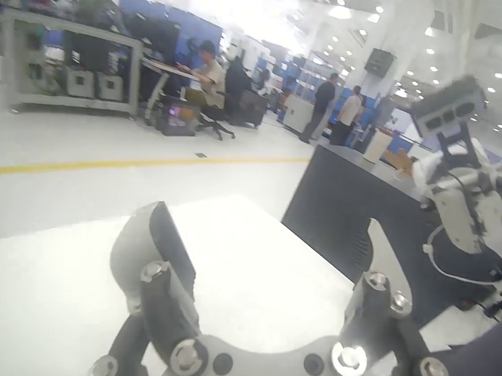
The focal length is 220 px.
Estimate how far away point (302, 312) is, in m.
0.49
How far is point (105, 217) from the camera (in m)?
1.35
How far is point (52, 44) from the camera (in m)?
2.19
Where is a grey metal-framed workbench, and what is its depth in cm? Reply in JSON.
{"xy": [75, 104], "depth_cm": 223.7}
